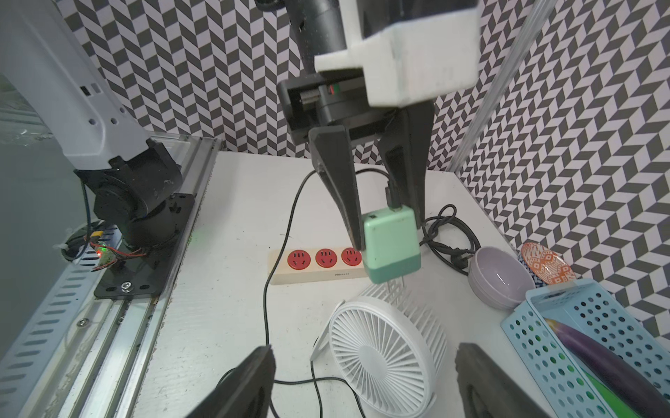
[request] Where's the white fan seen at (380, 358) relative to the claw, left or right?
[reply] right
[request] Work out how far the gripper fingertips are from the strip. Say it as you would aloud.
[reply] thirty centimetres
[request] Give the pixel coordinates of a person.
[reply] no person in view
